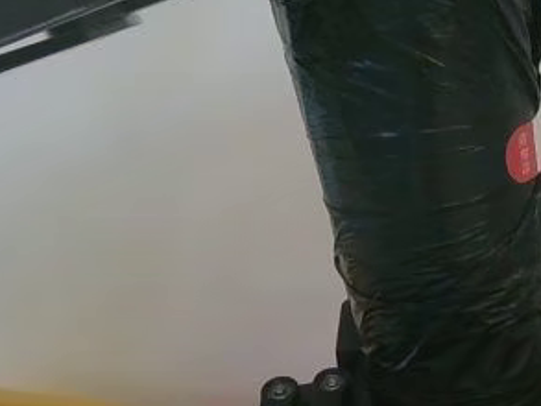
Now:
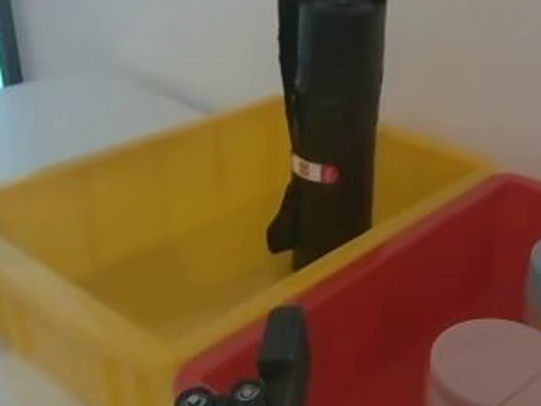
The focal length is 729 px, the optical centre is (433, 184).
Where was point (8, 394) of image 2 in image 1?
out of view
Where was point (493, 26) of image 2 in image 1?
[108, 269]
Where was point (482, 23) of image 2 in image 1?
[97, 267]
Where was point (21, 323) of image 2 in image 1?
out of view
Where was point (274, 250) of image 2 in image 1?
out of view
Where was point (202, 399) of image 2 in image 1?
on the gripper
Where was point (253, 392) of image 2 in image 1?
on the gripper
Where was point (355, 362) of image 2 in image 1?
out of view
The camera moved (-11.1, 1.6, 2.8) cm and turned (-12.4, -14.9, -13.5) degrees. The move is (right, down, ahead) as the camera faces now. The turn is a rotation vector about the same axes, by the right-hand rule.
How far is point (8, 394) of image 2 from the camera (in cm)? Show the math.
In image 1: out of view, so can't triangulate
Depth ≈ 32.6 cm
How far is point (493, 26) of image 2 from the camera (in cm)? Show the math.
In image 1: (108, 269)
Lens distortion: small
Corrected for the turn = (108, 269) rotated by (12.4, 14.9, 13.5) degrees = (321, 59)
Parallax in x = 321 - 493 = -172 px
Pixels from centre = 321 - 433 = -112 px
Depth = (focal length × move right - pixels from centre × move ahead) / parallax = (729 × (-11.1) - (-112) × 2.8) / (-172) = (-8091.9 - (-313.6)) / (-172) = -7778.3 / (-172) = 45.2 cm
